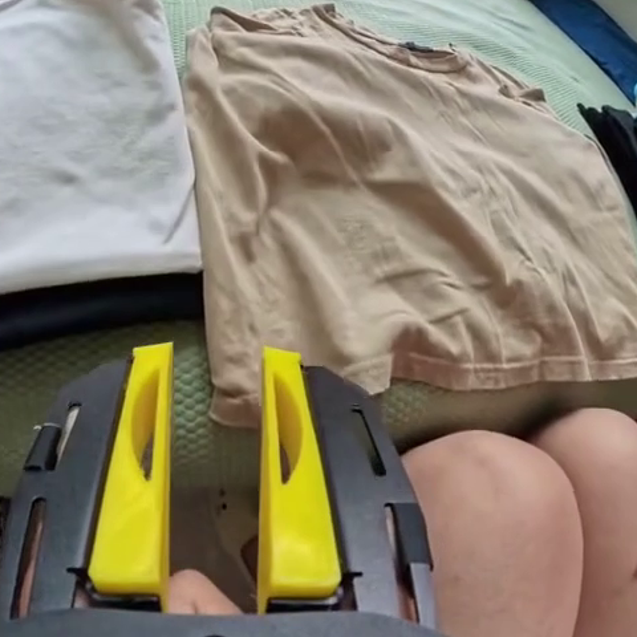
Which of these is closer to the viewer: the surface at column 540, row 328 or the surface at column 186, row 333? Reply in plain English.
Comparing the surface at column 540, row 328 with the surface at column 186, row 333, the nearer to the camera is the surface at column 186, row 333.
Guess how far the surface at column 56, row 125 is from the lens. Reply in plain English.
From the lens, the surface at column 56, row 125 is about 184 millimetres away.
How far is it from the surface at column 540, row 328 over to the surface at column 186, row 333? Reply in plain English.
Going straight from the surface at column 540, row 328 to the surface at column 186, row 333 covers 290 millimetres.
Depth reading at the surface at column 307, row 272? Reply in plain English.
From the viewpoint of this photo, the surface at column 307, row 272 is 260 millimetres away.
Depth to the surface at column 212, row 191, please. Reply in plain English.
From where the picture was taken, the surface at column 212, row 191 is about 247 millimetres away.
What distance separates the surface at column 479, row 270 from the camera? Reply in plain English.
The range from the camera to the surface at column 479, row 270 is 306 millimetres.
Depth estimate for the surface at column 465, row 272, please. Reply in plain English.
The camera sees the surface at column 465, row 272 at a depth of 300 millimetres.
